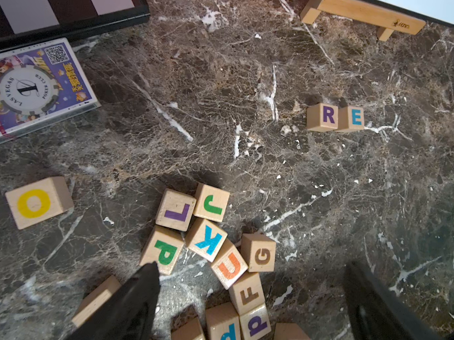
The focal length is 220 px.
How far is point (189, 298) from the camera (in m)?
0.235
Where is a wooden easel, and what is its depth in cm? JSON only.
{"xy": [328, 2], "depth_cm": 27.8}
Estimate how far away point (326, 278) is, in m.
0.301
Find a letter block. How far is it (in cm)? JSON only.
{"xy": [37, 201], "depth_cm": 17.5}
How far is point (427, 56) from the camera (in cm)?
43.3
